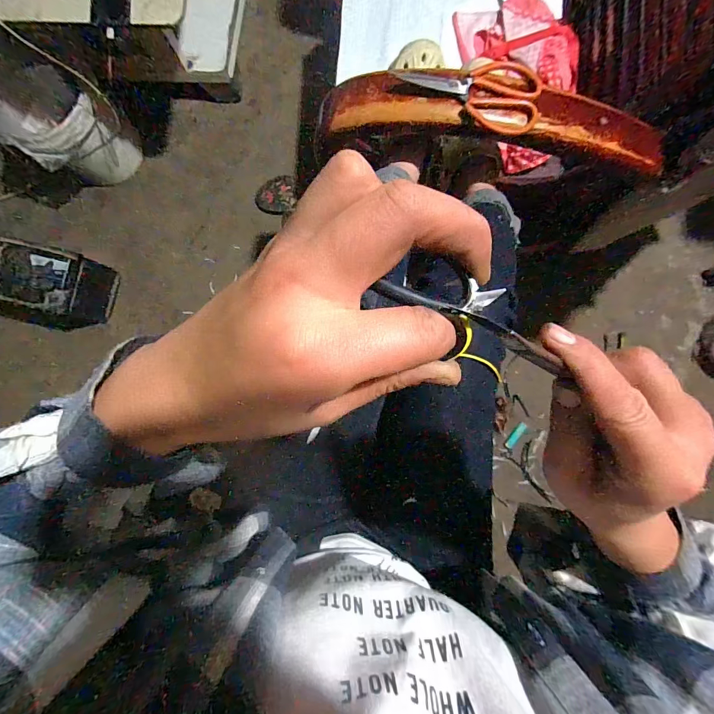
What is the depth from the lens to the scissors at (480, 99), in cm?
47.4
